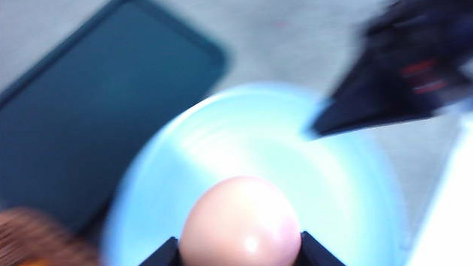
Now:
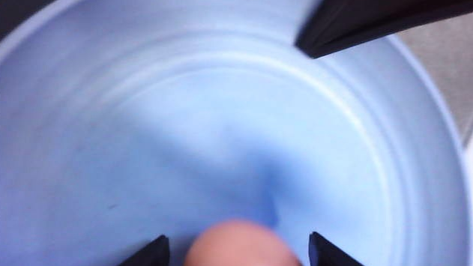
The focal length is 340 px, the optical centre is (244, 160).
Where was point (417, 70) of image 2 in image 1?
[382, 161]
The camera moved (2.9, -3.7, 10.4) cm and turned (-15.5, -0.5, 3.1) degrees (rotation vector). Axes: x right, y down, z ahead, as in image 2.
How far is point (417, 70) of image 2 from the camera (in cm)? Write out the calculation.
Match in image 1: (382, 161)
Lens distortion: small
Without the rotation = (382, 161) rotated by (15.5, 0.5, -3.1) degrees = (388, 59)
Shift in x = 388 - 417 = -29 px
Pixels from centre = 388 - 244 = 144 px
Depth = (focal length × move right - pixels from centre × move ahead) / shift = (340 × 2.9 - 144 × 10.4) / (-29) = (986 - 1497.6) / (-29) = -511.6 / (-29) = 17.6 cm
